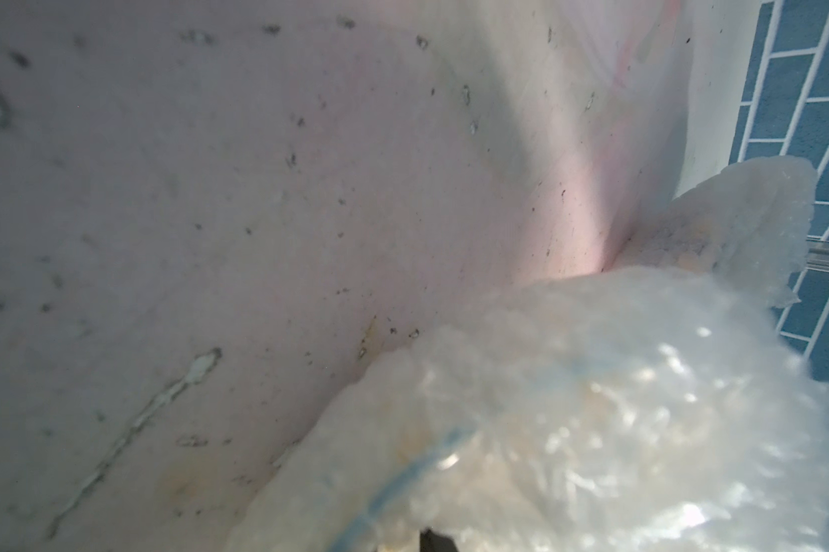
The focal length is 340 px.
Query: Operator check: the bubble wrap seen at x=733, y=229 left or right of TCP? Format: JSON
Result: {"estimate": "right"}
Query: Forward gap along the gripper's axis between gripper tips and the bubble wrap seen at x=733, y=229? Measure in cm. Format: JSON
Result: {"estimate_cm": 12.5}
